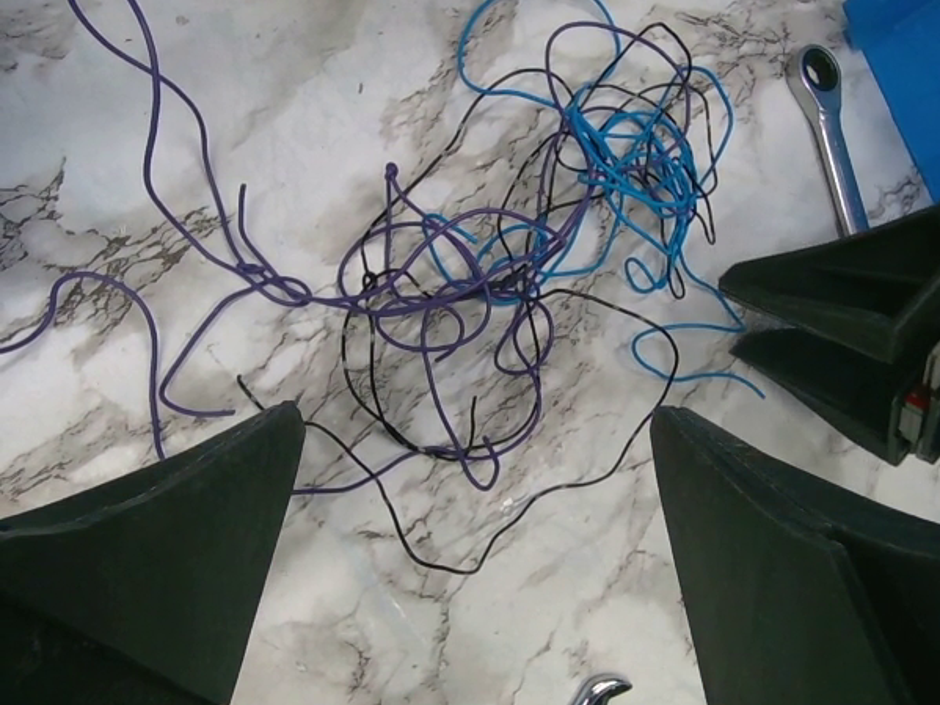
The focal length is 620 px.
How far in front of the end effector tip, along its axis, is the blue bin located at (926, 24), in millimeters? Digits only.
277

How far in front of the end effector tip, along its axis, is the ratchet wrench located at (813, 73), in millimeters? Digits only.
264

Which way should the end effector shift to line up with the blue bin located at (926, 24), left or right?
right

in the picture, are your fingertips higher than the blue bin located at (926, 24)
no

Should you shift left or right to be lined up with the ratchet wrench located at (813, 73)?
right

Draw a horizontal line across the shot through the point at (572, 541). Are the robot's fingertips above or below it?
above

